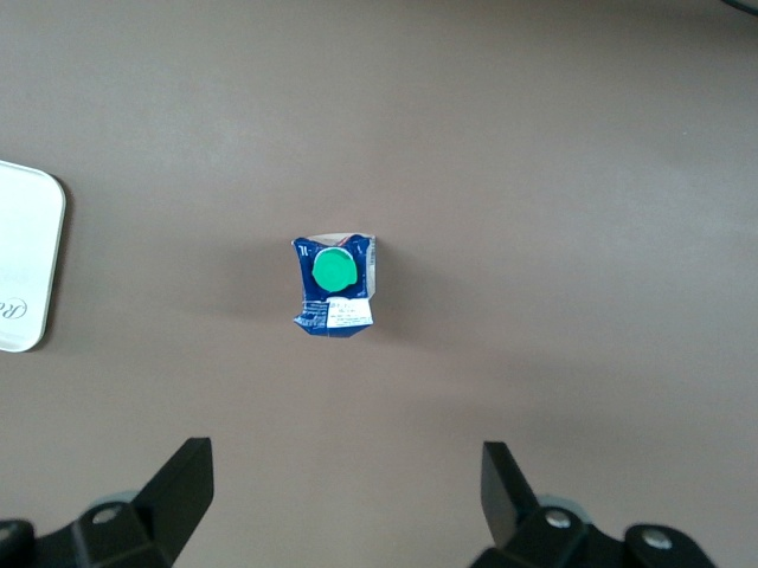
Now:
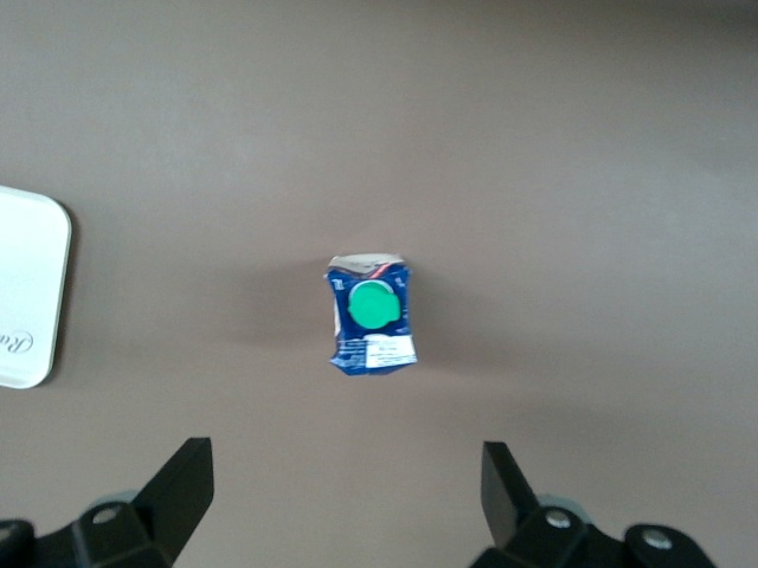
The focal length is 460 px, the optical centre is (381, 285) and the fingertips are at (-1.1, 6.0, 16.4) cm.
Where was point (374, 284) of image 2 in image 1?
[336, 251]
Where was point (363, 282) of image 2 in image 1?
[326, 248]
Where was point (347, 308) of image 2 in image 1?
[311, 272]
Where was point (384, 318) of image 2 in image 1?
[343, 282]
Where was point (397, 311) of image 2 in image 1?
[355, 275]
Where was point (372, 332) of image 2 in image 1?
[334, 295]
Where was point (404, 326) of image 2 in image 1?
[362, 290]
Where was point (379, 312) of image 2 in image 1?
[339, 276]
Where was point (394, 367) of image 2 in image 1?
[353, 328]
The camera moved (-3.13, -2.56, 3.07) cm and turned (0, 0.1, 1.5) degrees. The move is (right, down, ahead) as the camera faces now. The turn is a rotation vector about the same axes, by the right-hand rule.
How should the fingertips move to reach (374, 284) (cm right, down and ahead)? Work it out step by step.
Same point in image 1: (336, 251)
Lens distortion: small
Corrected for the turn = (336, 251) rotated by (0, -0.1, -1.5) degrees = (334, 252)
Parallax in x = 334 - 374 = -40 px
Pixels from centre = 334 - 381 = -47 px
Depth = (focal length * move right - pixels from centre * move ahead) / parallax = (460 * (-3.13) - (-47) * 3.07) / (-40) = (-1439.8 - (-144.29)) / (-40) = -1295.51 / (-40) = 32.4 cm
Right of the camera = (x - centre x) * depth / focal length = (374 - 381) * 32.4 / 460 = -0.5 cm
Down from the camera = (y - centre y) * depth / focal length = (284 - 285) * 32.4 / 460 = -0.1 cm
Offset = (right, down, depth) - fingertips = (-0.5, -0.1, 32.4) - (-1.1, 6.0, 16.4) = (0.6, -6.1, 16.0) cm
Between the fingers? no
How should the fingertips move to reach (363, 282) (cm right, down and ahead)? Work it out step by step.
Same point in image 1: (326, 248)
Lens distortion: small
Corrected for the turn = (326, 248) rotated by (0, -0.1, -1.5) degrees = (324, 249)
Parallax in x = 324 - 363 = -39 px
Pixels from centre = 324 - 381 = -57 px
Depth = (focal length * move right - pixels from centre * move ahead) / parallax = (460 * (-3.13) - (-57) * 3.07) / (-39) = (-1439.8 - (-174.99)) / (-39) = -1264.81 / (-39) = 32.4 cm
Right of the camera = (x - centre x) * depth / focal length = (363 - 381) * 32.4 / 460 = -1.3 cm
Down from the camera = (y - centre y) * depth / focal length = (282 - 285) * 32.4 / 460 = -0.2 cm
Offset = (right, down, depth) - fingertips = (-1.3, -0.2, 32.4) - (-1.1, 6.0, 16.4) = (-0.2, -6.2, 16.0) cm
Between the fingers? no
